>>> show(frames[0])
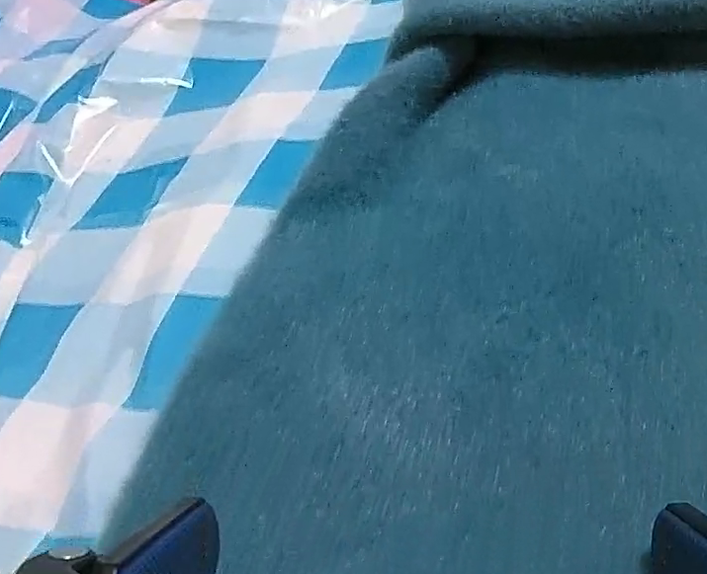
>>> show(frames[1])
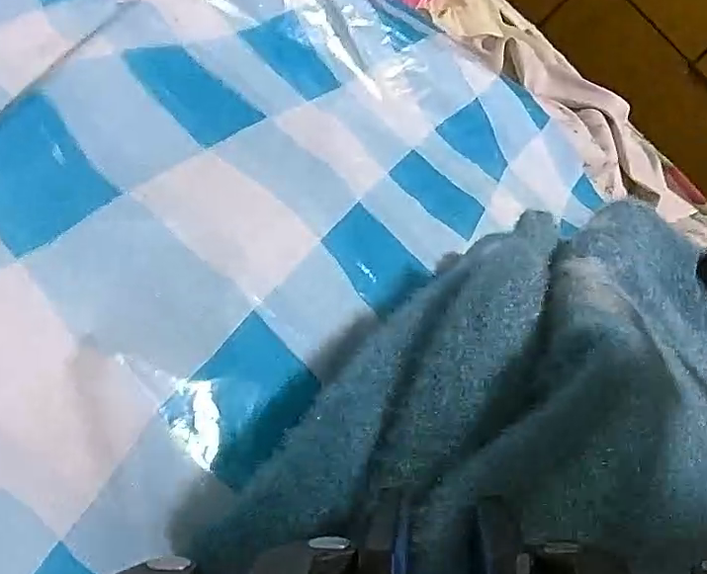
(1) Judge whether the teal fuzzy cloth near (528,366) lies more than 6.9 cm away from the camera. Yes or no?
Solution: Yes.
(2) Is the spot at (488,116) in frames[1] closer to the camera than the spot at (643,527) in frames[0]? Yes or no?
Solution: No.
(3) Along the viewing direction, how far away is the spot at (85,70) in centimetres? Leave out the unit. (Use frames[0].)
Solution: 49.8
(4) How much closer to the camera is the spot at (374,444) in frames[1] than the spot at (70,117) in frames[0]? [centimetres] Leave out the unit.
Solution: 30.2
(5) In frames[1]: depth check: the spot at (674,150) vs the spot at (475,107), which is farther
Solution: spot at (674,150)
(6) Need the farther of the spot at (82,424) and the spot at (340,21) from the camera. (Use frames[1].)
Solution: spot at (340,21)
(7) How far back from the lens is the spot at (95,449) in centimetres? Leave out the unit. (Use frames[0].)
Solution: 24.8
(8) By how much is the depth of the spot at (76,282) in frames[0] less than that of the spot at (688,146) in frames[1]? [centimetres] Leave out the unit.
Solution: 184.6
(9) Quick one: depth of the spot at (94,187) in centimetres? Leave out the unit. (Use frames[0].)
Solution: 40.9
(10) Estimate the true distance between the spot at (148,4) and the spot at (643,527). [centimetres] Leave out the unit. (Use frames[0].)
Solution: 69.5
